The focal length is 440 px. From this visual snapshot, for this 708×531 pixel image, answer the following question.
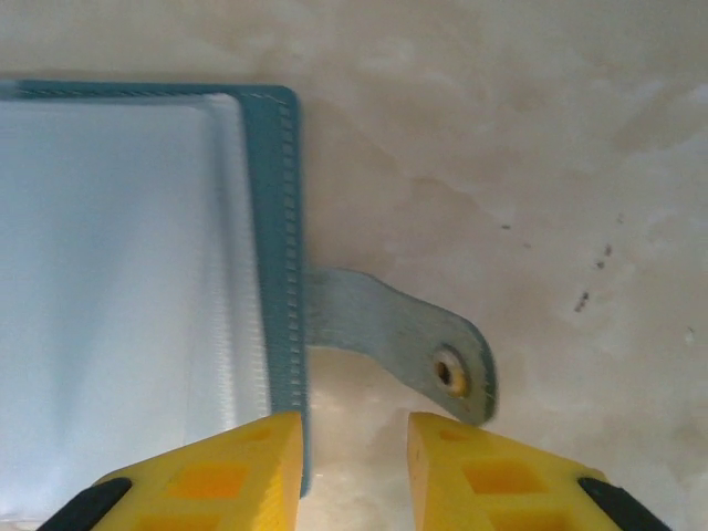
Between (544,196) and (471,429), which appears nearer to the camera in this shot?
(471,429)

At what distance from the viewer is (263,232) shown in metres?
0.099

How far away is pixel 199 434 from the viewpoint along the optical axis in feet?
0.349

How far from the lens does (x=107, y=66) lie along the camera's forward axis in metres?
0.095

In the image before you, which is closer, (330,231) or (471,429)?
(471,429)

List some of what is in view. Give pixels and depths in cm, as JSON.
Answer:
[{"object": "card holder", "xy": [133, 266], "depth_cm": 9.9}]

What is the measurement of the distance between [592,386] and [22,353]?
152mm

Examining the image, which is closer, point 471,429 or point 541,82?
point 471,429

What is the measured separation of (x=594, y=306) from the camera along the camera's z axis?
124 millimetres

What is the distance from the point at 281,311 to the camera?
10.4 centimetres

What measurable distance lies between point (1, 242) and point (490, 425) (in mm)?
132

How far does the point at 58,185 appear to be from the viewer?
9.5 centimetres

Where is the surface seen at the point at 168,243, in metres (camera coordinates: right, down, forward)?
(-0.042, -0.006, 0.098)

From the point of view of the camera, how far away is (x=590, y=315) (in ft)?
0.410

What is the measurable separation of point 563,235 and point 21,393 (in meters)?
0.142

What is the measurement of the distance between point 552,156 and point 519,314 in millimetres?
43

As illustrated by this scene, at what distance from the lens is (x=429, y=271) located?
115 mm

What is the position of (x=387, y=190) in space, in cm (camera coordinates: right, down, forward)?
(0.8, -2.0, 10.9)
